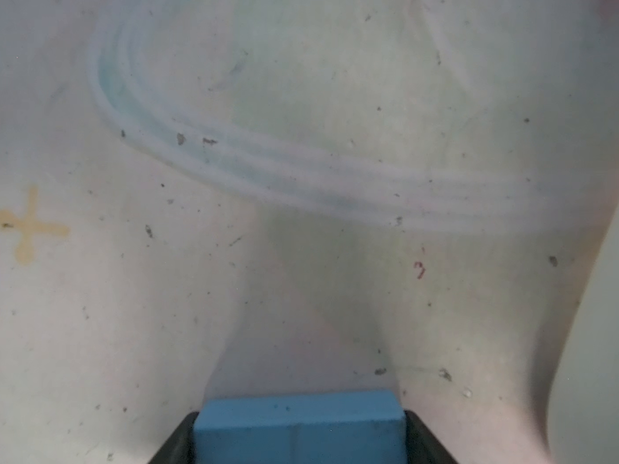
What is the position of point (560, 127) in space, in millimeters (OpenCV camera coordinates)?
(79, -30, 97)

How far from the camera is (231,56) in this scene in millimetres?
96

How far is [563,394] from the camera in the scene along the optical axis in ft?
0.313

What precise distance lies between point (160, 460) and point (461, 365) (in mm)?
91

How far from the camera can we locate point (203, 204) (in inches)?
3.77

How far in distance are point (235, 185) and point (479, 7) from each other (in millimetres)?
92

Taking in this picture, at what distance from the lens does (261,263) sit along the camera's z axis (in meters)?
0.096

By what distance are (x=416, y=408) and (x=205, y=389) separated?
6.9cm

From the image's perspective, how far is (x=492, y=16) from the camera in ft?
0.318

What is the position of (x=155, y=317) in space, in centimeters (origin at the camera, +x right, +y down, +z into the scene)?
(-5.0, 2.6, 9.5)

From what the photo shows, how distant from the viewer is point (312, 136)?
9.7cm

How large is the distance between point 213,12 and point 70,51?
0.046 metres

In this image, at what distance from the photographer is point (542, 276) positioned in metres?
0.097

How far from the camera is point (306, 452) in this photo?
77 millimetres

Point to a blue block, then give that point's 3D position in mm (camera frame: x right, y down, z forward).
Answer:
(299, 450), at (-3, 55, 77)
